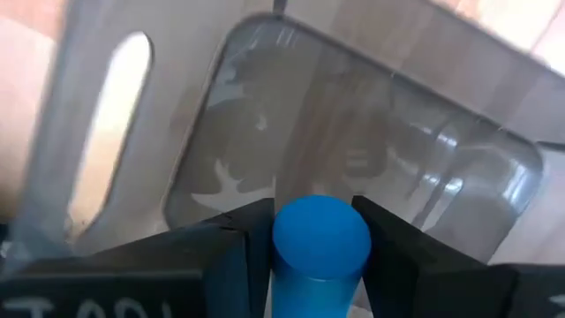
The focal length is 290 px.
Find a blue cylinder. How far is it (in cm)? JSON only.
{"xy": [320, 229], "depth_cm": 8.3}
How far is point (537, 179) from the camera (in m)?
0.156
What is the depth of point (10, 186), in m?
0.134
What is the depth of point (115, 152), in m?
0.134
